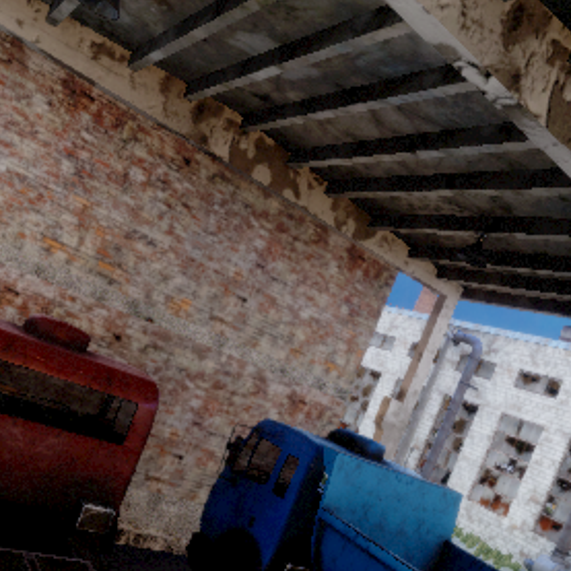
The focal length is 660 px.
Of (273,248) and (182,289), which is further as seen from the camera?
(273,248)

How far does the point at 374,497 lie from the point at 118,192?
278 inches

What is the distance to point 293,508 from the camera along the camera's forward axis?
9.17 meters

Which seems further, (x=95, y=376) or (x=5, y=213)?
(x=5, y=213)

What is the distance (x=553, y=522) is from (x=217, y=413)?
2672 centimetres

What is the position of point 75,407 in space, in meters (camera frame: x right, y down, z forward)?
(-3.87, 2.33, 12.27)

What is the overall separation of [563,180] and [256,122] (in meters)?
5.42

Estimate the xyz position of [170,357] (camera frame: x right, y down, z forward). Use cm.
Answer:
(-224, 151, 1312)

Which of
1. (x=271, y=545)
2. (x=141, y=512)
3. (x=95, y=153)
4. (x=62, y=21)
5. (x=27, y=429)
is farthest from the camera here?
(x=141, y=512)

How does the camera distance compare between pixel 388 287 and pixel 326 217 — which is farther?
pixel 388 287

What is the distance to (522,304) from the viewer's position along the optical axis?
1425 cm

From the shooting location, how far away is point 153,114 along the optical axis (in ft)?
38.9

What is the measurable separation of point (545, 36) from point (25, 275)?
8869 mm

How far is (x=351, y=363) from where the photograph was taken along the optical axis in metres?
15.3

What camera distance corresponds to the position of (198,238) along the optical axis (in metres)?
13.2

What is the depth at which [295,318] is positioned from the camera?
14468 millimetres

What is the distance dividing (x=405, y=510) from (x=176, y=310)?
19.8 feet

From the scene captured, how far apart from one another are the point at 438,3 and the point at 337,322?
977cm

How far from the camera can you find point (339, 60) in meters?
9.16

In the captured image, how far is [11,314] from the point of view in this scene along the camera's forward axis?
1165 cm

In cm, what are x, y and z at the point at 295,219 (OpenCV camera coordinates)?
(26, -124, 1426)

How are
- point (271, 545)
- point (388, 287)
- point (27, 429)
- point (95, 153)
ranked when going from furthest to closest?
1. point (388, 287)
2. point (95, 153)
3. point (271, 545)
4. point (27, 429)

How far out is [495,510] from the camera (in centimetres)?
3539
